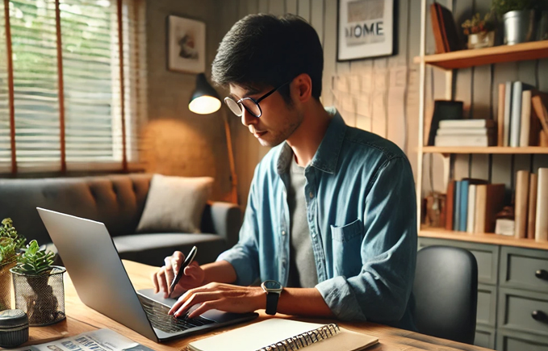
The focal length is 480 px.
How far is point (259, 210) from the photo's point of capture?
1493 mm

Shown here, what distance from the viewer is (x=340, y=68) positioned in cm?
356

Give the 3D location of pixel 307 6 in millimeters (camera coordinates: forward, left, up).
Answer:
(3792, -262, 1338)

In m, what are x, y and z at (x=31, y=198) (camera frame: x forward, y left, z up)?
(3.03, 1.52, -0.14)

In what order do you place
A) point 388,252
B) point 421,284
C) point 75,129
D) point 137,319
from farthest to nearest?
point 75,129 → point 421,284 → point 388,252 → point 137,319

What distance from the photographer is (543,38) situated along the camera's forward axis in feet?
8.19

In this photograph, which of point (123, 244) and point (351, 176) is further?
point (123, 244)

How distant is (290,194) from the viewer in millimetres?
1430

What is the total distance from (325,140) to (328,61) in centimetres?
247

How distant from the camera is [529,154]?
2.64 m

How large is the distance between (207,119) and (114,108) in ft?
2.97

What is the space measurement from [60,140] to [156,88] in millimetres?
915

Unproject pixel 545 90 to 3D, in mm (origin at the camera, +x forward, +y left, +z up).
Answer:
(2574, -1463, 456)

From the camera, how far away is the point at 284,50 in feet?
4.01

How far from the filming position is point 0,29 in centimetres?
316

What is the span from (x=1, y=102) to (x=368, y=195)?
2908 millimetres

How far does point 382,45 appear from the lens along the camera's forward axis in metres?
3.28

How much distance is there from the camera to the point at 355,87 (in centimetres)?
348

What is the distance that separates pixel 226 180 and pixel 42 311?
3.66 m

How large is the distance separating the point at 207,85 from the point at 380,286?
2699mm

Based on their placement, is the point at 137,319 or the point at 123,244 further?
the point at 123,244

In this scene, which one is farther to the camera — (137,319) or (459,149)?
(459,149)

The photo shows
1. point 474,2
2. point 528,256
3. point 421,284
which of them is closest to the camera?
point 421,284
